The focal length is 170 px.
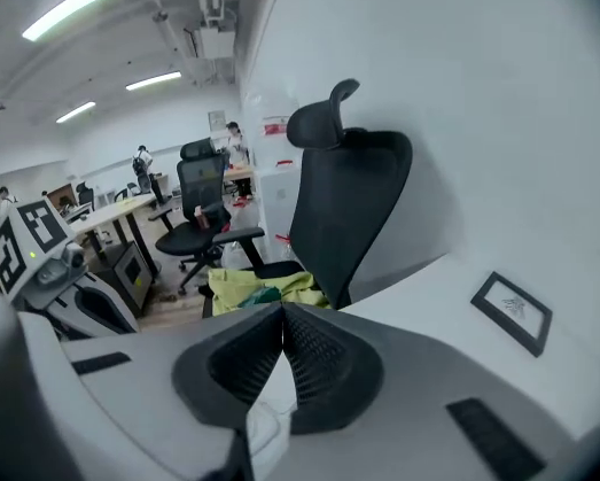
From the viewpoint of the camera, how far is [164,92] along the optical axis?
2823 mm

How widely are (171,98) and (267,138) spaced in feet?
16.351

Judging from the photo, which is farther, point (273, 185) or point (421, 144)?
point (273, 185)

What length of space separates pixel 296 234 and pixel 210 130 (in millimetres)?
5054

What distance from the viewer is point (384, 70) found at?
0.326 meters

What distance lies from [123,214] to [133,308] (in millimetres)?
747

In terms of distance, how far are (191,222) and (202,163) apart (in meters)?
0.569

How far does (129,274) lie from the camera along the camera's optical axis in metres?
0.977

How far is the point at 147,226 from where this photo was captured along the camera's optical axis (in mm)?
2710

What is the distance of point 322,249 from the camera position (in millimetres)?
607

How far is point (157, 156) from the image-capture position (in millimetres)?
3652

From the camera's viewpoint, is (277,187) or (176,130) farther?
(176,130)

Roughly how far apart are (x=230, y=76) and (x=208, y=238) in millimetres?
5033

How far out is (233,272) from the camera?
75.0cm

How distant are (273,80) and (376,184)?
1.503 meters

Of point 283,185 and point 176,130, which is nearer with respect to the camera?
point 283,185

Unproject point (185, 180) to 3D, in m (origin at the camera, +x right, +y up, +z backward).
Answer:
(-1.078, 0.545, -1.364)

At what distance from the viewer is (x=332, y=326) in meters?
0.087

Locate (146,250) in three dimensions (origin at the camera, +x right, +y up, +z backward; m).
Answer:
(-1.526, -0.145, -1.368)

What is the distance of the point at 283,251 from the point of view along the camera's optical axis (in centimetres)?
106.7

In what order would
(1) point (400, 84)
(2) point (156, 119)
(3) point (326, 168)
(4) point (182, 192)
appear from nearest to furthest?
(1) point (400, 84), (3) point (326, 168), (4) point (182, 192), (2) point (156, 119)

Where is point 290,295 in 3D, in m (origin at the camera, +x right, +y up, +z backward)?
(-0.036, -0.231, -0.715)

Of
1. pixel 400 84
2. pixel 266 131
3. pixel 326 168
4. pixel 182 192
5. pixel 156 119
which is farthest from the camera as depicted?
pixel 156 119
